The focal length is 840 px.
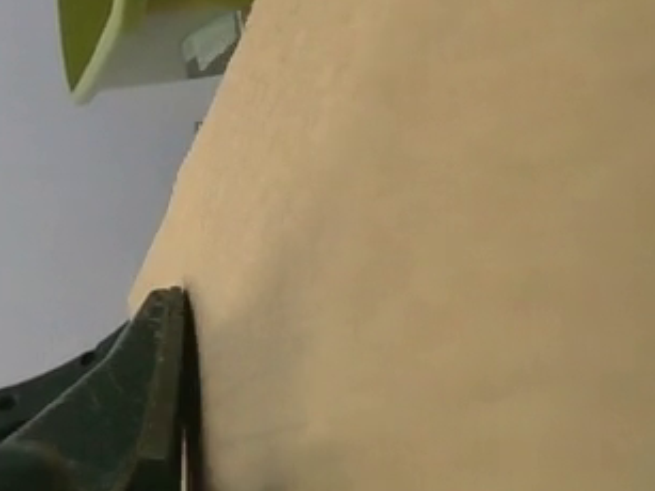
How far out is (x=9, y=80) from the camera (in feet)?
2.496

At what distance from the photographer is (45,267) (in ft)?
2.394

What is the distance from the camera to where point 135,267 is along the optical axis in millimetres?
755

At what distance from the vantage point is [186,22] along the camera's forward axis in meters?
0.348

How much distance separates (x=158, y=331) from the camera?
122 mm

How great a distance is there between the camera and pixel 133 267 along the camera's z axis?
0.755 meters

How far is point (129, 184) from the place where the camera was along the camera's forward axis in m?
0.773

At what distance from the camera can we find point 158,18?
326mm

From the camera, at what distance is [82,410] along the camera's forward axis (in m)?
0.090
